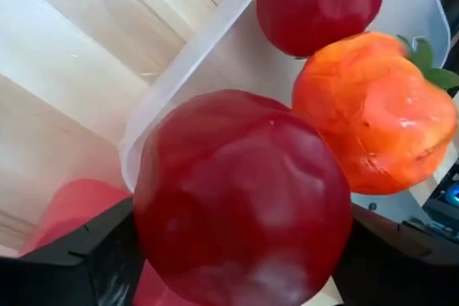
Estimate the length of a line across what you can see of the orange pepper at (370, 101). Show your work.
Actual span ≈ 7.4 cm
Endpoints: (329, 44), (426, 178)
Apparent span = √((426 − 329)² + (178 − 44)²) = 165 px
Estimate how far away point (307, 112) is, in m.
0.134
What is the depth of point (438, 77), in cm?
11.7
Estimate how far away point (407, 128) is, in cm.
10.9
